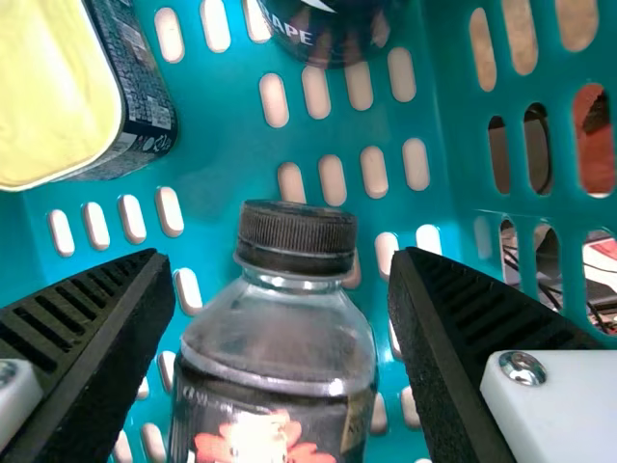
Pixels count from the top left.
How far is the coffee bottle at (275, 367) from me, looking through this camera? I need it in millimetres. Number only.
105

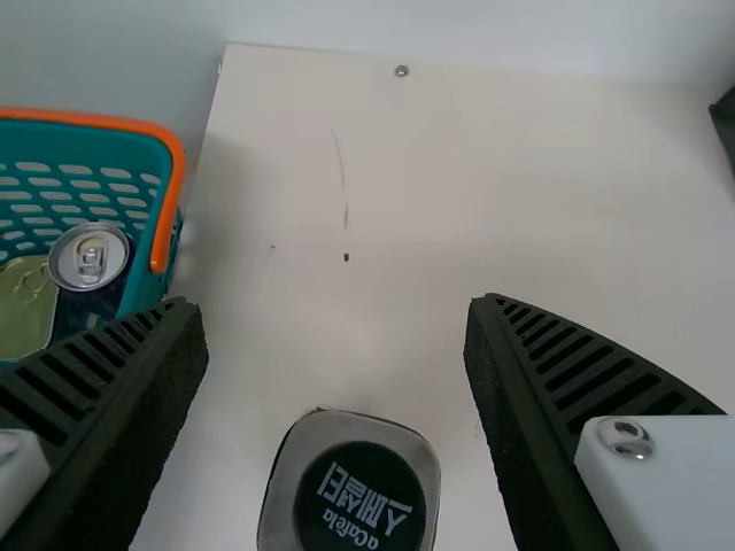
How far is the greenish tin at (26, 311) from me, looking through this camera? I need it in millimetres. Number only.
400

